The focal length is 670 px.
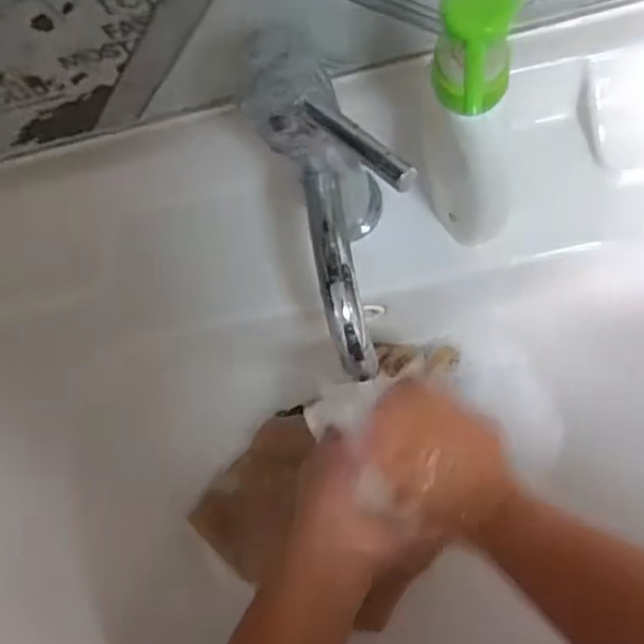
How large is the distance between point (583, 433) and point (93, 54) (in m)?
0.42

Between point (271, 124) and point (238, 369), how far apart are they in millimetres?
262

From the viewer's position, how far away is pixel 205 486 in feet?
1.83

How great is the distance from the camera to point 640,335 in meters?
0.48

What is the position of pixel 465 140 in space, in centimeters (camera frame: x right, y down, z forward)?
(10.9, -12.9, 51.5)

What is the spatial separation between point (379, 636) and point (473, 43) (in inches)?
17.82

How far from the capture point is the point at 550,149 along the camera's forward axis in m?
0.49

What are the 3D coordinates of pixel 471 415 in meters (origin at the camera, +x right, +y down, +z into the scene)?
(0.097, 0.061, 0.416)

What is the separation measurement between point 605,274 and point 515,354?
0.312 feet

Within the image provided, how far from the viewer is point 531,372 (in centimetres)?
53.8

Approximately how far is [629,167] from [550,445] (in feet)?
0.71

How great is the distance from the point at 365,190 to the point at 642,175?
0.20m

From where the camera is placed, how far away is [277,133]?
350 mm

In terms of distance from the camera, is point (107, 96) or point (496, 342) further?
point (496, 342)

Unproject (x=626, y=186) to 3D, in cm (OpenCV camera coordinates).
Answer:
(21.8, -9.3, 47.6)

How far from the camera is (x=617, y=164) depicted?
0.47m

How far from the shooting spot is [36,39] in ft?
1.34

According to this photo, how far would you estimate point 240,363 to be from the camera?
0.57 metres

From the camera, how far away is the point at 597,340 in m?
0.50
